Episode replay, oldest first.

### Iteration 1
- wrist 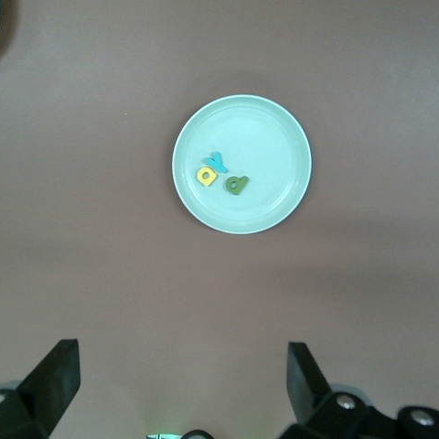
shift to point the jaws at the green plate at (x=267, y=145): Right by 0.098 metres, up by 0.127 metres

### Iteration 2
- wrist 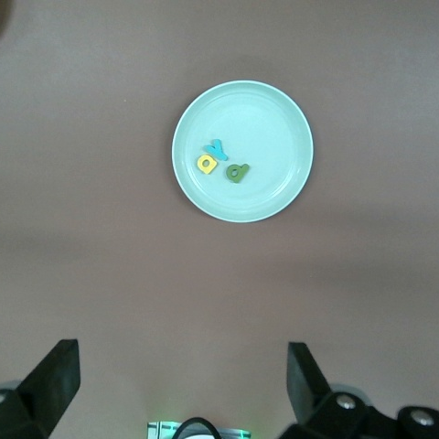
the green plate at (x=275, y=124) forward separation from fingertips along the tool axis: 0.359 metres
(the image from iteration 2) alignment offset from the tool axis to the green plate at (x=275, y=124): Right by 0.108 metres, up by 0.156 metres
